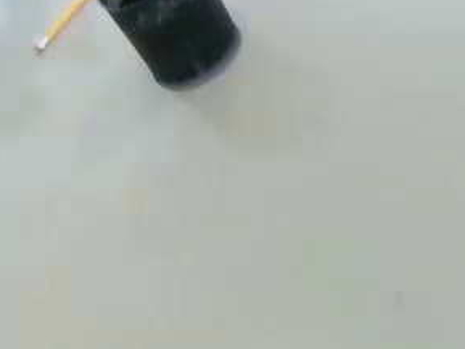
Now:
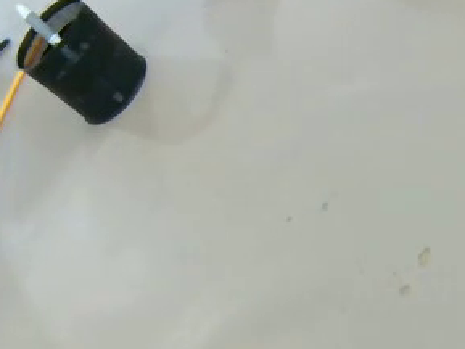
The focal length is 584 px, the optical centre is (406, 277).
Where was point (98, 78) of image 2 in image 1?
[182, 37]
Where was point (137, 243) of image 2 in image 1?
[179, 249]
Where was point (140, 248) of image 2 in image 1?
[181, 256]
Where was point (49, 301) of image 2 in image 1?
[61, 269]
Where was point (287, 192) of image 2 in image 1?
[364, 263]
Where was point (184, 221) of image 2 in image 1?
[239, 247]
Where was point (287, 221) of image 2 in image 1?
[356, 297]
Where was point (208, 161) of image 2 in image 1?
[283, 188]
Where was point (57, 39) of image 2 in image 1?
out of view
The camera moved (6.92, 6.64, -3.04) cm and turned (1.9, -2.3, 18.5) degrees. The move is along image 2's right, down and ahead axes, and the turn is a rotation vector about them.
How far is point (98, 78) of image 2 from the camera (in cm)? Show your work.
Same point in image 1: (182, 37)
Lens distortion: too large to triangulate
Estimated depth ≈ 43.4 cm
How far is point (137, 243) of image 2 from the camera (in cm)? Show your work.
Same point in image 1: (179, 249)
Lens distortion: too large to triangulate
Estimated depth ≈ 40.9 cm
